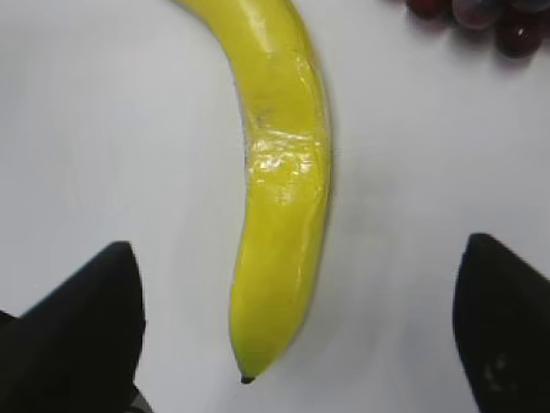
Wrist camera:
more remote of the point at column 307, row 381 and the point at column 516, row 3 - The point at column 307, row 381
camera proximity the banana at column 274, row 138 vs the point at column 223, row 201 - The banana at column 274, row 138
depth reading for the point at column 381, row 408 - 26.8 cm
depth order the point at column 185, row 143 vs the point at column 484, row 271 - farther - The point at column 185, row 143
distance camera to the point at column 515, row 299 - 9.4 cm
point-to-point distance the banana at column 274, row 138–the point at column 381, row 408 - 13.2 cm
